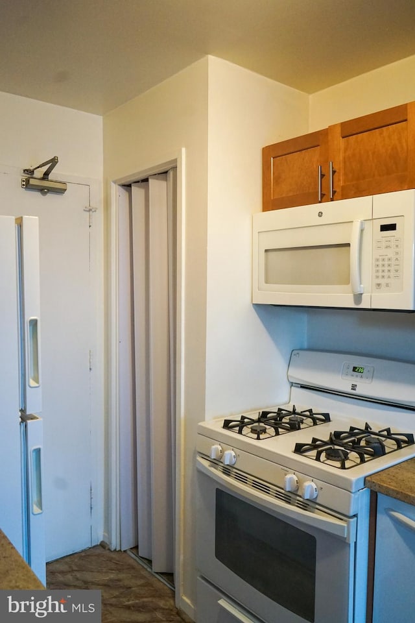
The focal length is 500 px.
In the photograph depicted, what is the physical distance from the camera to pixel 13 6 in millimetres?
1787

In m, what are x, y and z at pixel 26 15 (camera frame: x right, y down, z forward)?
(-0.66, -1.08, 1.84)

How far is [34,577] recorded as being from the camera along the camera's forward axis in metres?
1.14

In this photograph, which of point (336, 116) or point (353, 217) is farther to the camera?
point (336, 116)

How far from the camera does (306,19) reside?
1.88 meters

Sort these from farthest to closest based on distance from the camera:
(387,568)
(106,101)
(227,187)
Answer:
(106,101)
(227,187)
(387,568)

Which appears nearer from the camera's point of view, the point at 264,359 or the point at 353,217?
the point at 353,217

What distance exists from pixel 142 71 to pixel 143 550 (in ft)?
8.16

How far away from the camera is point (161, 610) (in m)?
2.39

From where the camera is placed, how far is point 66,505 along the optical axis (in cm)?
284

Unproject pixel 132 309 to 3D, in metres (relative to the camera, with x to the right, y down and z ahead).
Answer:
(-0.43, -0.01, 2.88)

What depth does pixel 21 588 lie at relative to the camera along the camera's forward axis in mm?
1095

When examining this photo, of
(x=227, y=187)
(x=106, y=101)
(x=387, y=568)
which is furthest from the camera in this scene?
(x=106, y=101)

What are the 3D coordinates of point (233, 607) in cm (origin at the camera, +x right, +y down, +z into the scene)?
(11, 118, 202)

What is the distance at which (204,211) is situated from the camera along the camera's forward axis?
2205mm

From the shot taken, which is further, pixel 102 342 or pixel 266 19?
pixel 102 342

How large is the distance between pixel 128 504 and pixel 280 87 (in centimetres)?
239

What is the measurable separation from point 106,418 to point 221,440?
1094 millimetres

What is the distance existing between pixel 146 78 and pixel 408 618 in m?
2.41

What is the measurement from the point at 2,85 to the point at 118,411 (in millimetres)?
1797

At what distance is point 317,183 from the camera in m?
2.11

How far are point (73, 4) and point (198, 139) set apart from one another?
70 cm

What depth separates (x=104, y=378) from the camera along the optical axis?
9.68 ft
